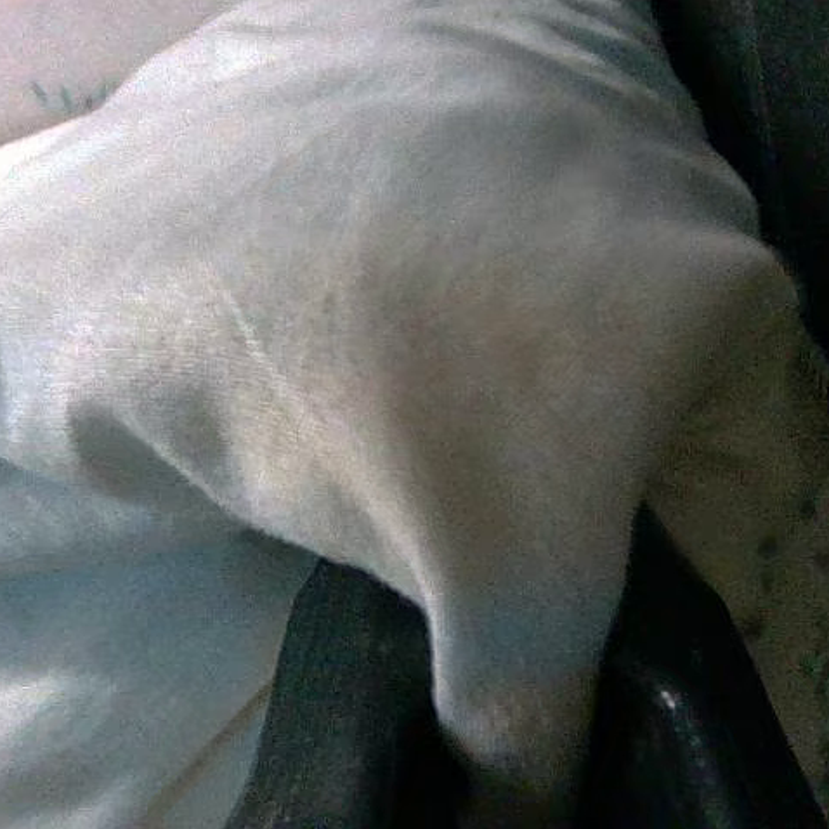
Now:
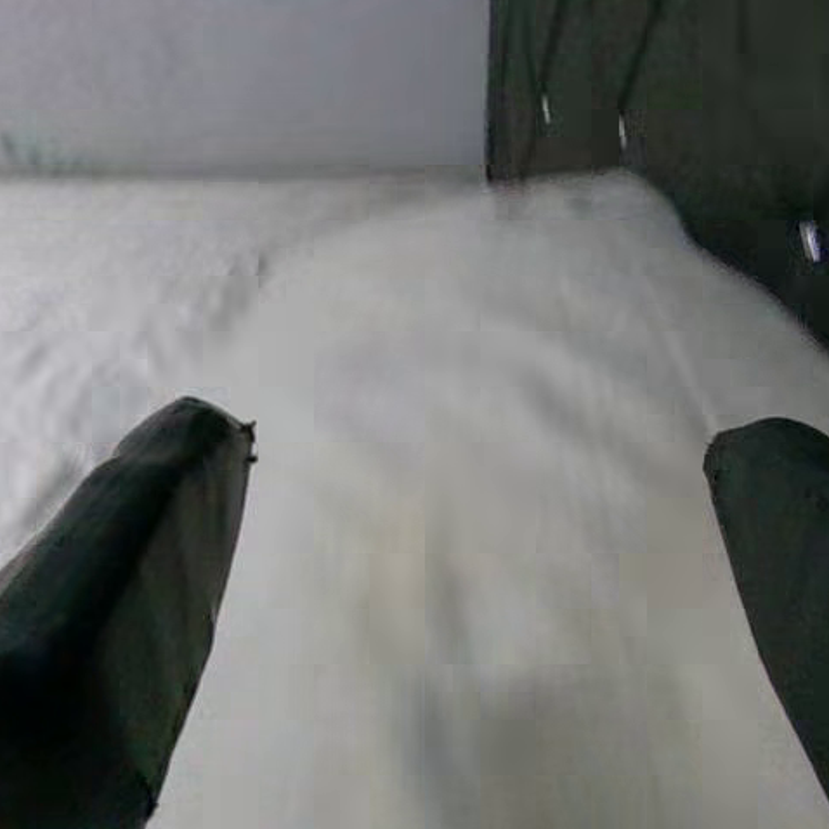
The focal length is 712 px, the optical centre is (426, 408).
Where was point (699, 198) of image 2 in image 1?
out of view
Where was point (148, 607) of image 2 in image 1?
on the gripper
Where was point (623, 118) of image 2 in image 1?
out of view
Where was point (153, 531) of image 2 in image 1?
on the gripper
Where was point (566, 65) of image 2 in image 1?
out of view
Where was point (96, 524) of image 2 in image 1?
on the gripper
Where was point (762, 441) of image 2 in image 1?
on the gripper
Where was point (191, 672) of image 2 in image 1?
on the gripper
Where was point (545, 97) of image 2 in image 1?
out of view
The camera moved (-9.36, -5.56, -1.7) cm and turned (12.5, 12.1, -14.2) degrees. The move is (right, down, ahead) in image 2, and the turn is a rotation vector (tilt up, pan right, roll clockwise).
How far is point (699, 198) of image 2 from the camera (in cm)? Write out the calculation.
Same point in image 1: out of view, so can't triangulate
Depth by eye ≈ 43.3 cm
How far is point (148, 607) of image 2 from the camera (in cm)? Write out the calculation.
Same point in image 1: it moves with the camera, so can't triangulate
Depth by eye ≈ 6.8 cm
